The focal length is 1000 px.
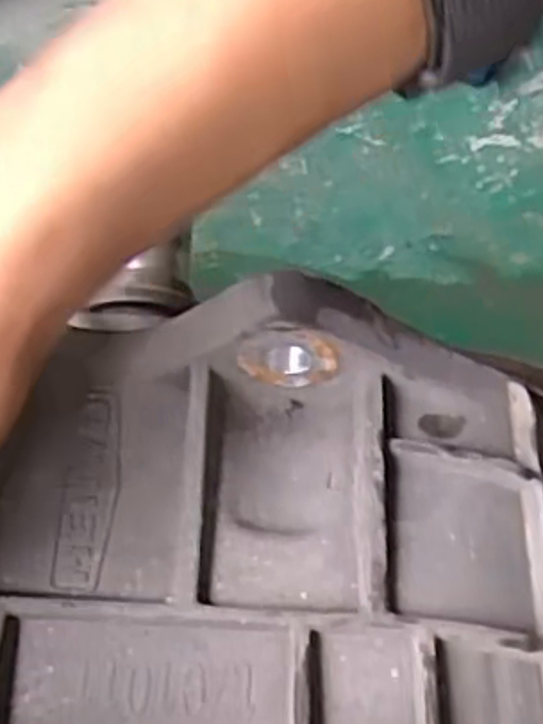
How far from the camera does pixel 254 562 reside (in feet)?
0.789

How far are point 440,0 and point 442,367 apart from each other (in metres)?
0.114

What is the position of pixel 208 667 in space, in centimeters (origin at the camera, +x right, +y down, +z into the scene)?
(-1.5, 7.0, 22.8)

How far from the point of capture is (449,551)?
0.809 feet

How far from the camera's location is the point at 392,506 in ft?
0.811

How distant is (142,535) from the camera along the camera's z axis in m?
0.243

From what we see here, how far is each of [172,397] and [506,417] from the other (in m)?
0.091

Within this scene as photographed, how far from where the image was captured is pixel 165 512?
0.806 feet

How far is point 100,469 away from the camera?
0.253m

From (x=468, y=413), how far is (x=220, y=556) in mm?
78

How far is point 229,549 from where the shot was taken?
0.242 m

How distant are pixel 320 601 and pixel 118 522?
0.053 m

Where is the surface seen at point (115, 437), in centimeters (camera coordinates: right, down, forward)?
(-4.1, 2.0, 25.8)

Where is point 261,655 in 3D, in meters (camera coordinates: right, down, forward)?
(-0.003, 0.067, 0.229)

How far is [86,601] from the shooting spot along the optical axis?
232 mm

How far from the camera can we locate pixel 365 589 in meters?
0.231
